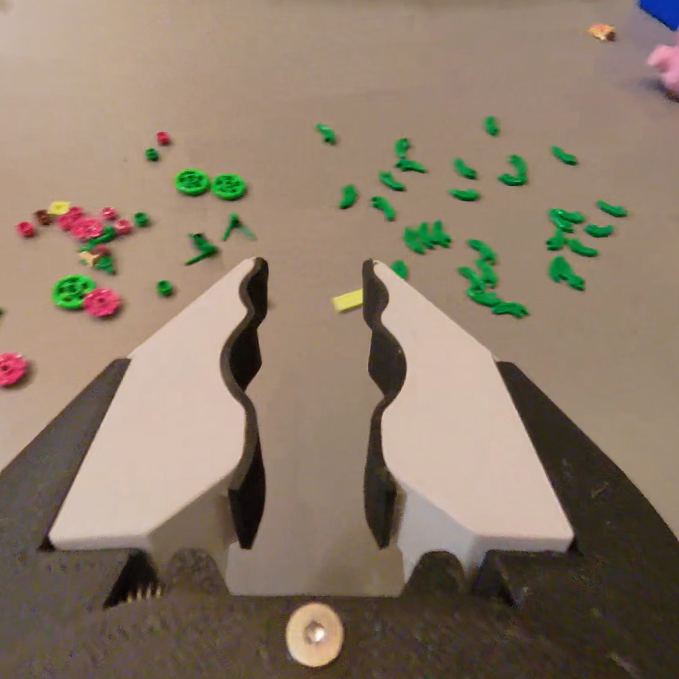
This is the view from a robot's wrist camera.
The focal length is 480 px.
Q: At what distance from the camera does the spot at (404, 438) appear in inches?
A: 3.1
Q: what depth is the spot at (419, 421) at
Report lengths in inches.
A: 3.2
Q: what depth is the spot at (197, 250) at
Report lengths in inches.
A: 9.6
